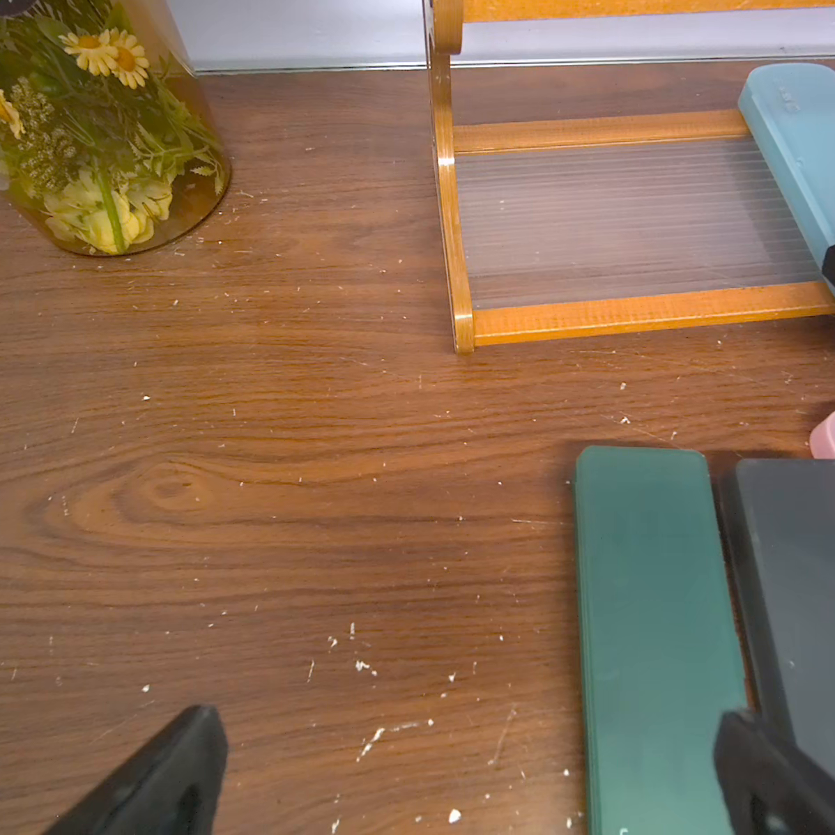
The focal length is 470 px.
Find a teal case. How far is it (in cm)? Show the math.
Pixel: (661, 659)
Opposite edges: (581, 644), (737, 637)
Span in pixels = √((737 - 581)² + (644 - 637)²) = 156 px
Physical span ≈ 7.3 cm
Distance from the camera = focal length · physical span / span in pixels = 470 · 7.3 / 156 = 22.0 cm
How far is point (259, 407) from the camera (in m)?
0.29
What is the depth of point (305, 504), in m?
0.27
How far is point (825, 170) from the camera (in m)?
0.32
